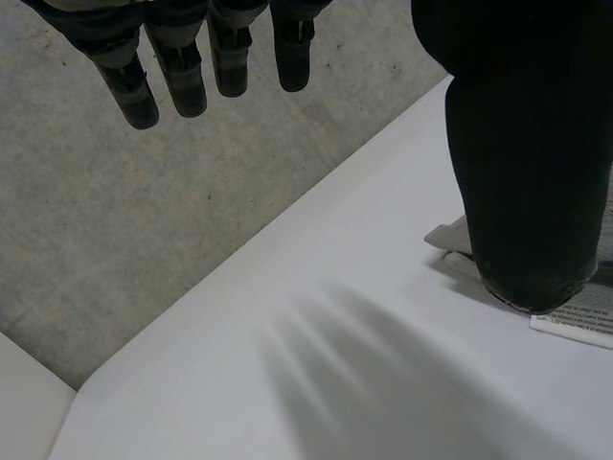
Question: How much distance separates the camera from the spot at pixel (60,127)? [mm]
Answer: 539

Question: What's farther from the viewpoint: the spot at pixel (39,25) or the spot at pixel (349,255)?
Answer: spot at pixel (39,25)

Question: Let me know the depth of the spot at pixel (61,68). [mm]
Answer: 528

Question: Range to the spot at pixel (223,118)? [mm]
Answer: 613

Question: For this image, is the spot at pixel (95,312) less than 800mm away from the camera?
Answer: yes

